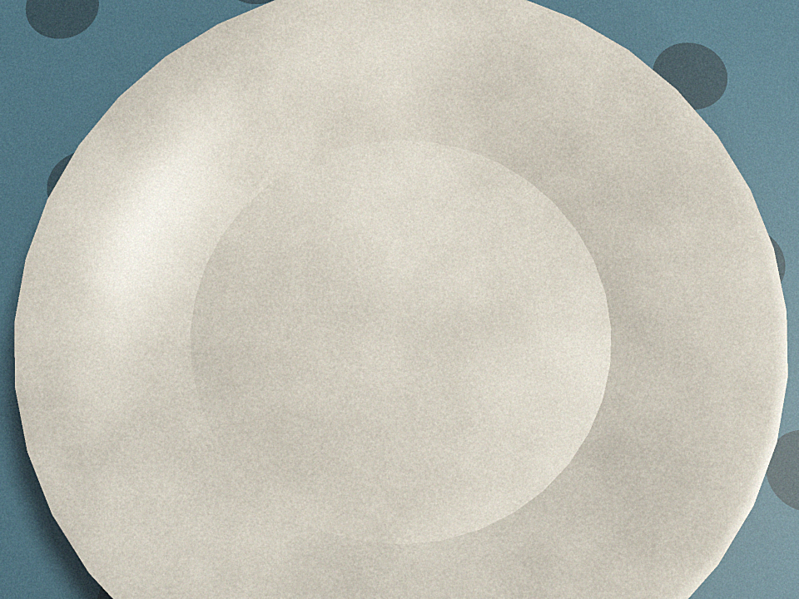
pixel column 606, row 441 camera distance (millimeters): 301
straight-line distance pixel column 82, row 491 to the plate seen at column 400, row 317 (millimeters): 86
camera range to pixel column 223, row 378 (millimeters): 308
